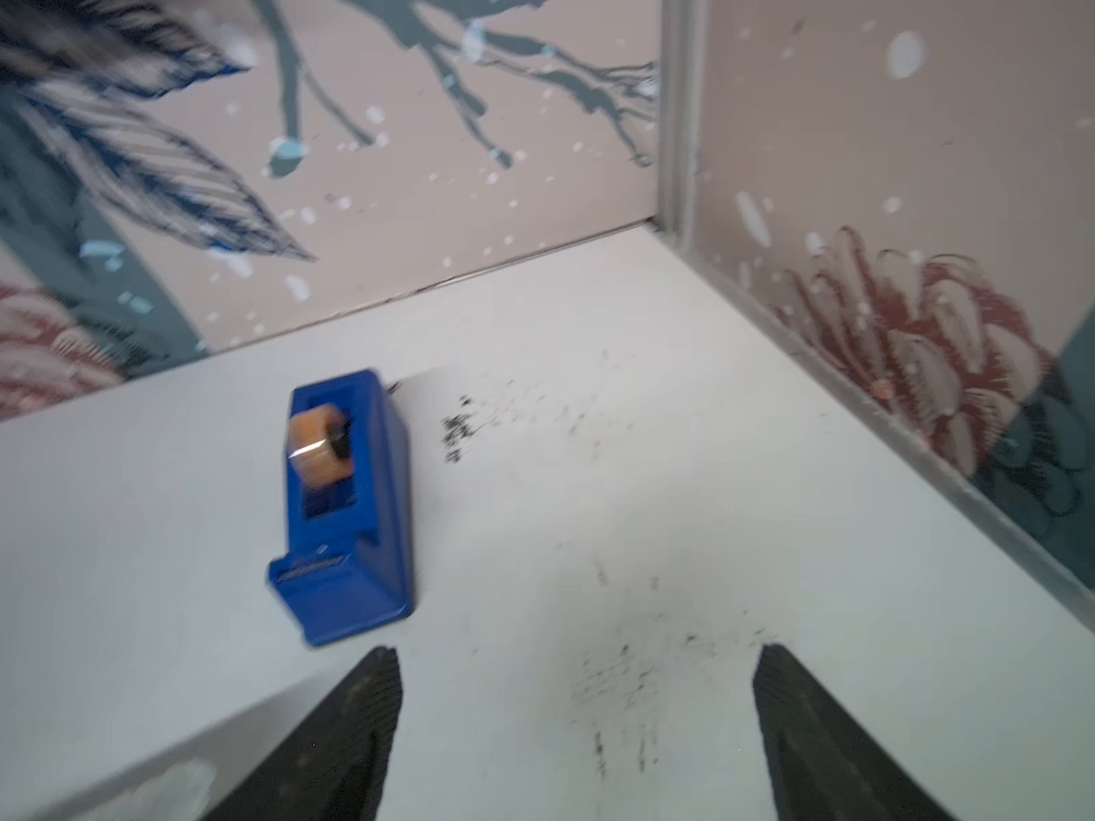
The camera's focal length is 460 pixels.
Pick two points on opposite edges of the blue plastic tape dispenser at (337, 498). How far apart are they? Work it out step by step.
Actual size ≈ 15.7 cm
Endpoints: (333, 378), (343, 636)
Size in the image = √((343 - 333)² + (636 - 378)²) = 258 px
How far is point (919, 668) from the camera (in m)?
0.237
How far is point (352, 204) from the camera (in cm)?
49.0
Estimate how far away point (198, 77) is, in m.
0.393
